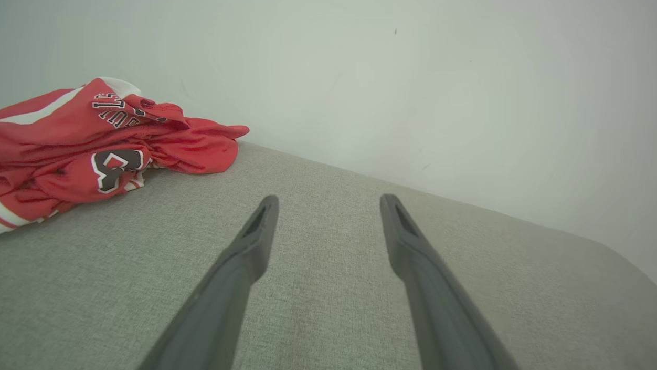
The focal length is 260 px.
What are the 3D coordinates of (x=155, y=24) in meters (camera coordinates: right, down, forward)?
(-0.354, -0.330, 0.508)

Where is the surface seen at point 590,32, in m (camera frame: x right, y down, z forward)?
(0.526, -0.307, 0.486)

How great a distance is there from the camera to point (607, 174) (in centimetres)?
61.8

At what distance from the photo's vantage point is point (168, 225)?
23.8 cm

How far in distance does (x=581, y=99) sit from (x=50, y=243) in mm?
900

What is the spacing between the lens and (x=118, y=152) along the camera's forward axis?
234 millimetres

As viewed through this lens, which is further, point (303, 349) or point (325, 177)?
point (325, 177)

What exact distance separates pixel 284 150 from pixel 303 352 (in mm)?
495

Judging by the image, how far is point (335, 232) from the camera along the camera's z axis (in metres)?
0.29

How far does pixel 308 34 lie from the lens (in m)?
0.51

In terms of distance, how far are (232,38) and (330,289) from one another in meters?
0.53

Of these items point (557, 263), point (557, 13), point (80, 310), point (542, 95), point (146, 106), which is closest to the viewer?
point (80, 310)

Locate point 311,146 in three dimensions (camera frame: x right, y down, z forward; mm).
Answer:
(-40, -91, 614)

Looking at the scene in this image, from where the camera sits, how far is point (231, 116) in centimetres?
58.8

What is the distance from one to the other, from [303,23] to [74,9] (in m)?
0.48

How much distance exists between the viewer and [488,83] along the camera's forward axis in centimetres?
54.0

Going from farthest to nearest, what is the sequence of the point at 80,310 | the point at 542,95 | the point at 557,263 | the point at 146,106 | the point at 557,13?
1. the point at 542,95
2. the point at 557,13
3. the point at 557,263
4. the point at 146,106
5. the point at 80,310

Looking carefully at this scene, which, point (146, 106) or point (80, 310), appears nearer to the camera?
point (80, 310)

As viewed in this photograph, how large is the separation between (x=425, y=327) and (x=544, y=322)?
1.015ft

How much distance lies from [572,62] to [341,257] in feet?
2.13

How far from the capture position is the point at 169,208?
25.7 cm

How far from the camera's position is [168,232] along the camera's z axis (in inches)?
9.15

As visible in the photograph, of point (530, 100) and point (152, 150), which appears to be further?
point (530, 100)
